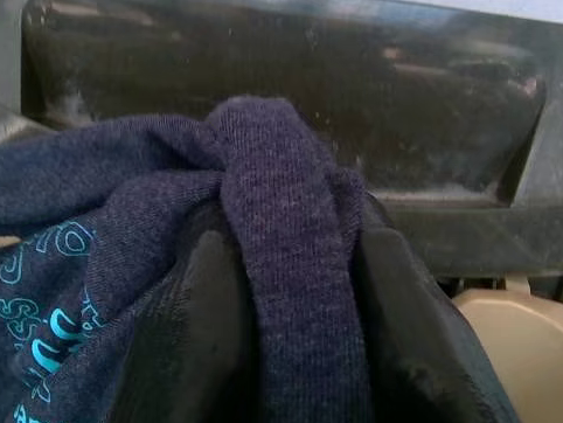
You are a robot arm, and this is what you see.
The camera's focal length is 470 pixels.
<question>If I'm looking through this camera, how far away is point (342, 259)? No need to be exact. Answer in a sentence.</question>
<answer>In this image, the depth of point (342, 259) is roughly 66 millimeters.</answer>
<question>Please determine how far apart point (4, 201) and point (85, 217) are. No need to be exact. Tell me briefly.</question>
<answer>Between point (4, 201) and point (85, 217), the distance is 23 millimeters.</answer>
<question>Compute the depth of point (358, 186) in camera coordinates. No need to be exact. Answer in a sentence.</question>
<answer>In this image, the depth of point (358, 186) is roughly 81 millimeters.</answer>
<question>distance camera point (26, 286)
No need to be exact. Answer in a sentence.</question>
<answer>Seen from the camera, point (26, 286) lies at a depth of 107 millimeters.</answer>
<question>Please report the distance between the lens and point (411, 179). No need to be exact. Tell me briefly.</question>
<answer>By my estimate, point (411, 179) is 288 millimeters from the camera.</answer>
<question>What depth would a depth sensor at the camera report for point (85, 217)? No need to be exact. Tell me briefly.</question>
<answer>Point (85, 217) lies at roughly 100 millimeters from the camera.</answer>
